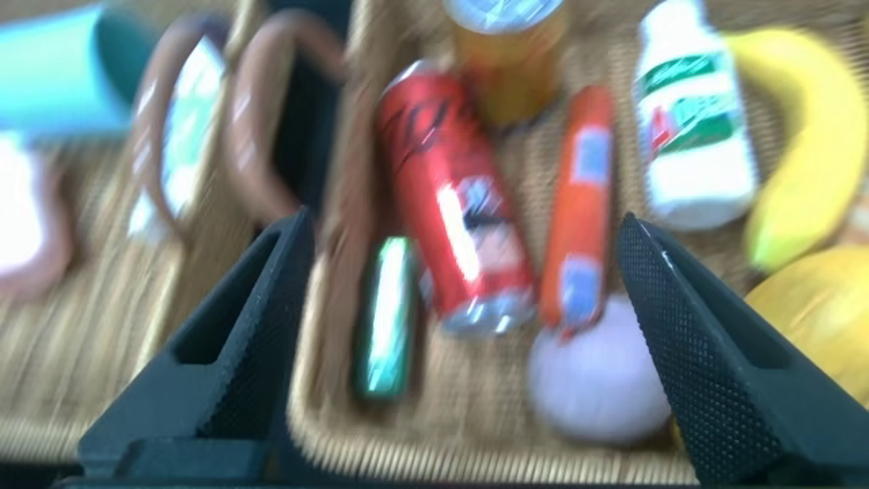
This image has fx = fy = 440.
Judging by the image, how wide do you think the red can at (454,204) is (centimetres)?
5.4 cm.
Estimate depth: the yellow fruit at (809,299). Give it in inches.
6.9 in.
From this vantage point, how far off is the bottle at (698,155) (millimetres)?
229 mm.
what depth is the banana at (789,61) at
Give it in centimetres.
25.7 cm.
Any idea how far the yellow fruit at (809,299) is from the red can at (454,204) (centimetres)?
15.4 cm.
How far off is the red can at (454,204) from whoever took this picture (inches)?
8.8 in.
